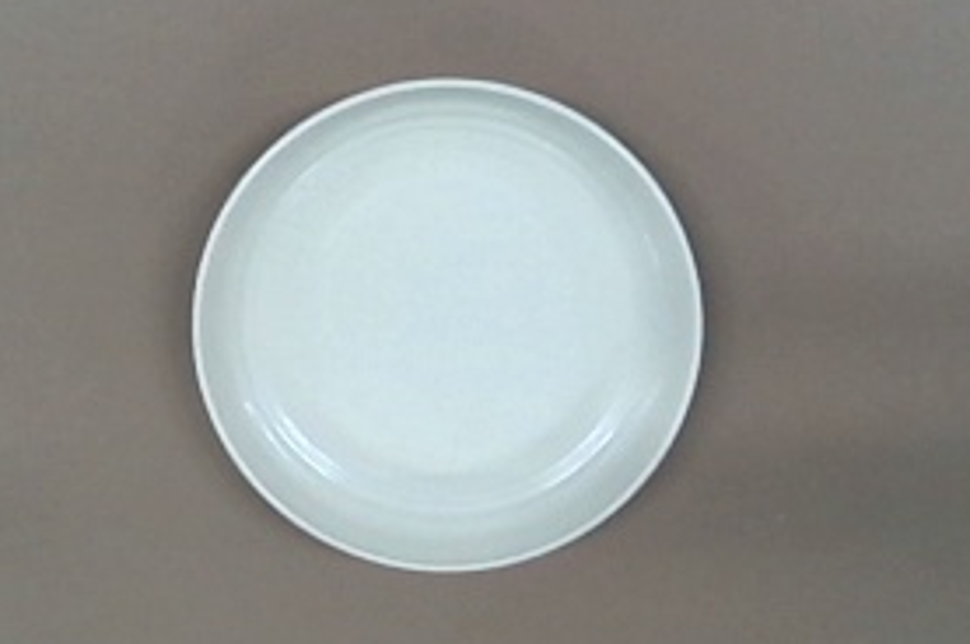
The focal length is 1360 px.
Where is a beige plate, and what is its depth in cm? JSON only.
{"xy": [442, 327], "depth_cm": 54.9}
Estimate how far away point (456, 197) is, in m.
0.538
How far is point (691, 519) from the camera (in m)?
0.568
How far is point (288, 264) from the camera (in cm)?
54.1
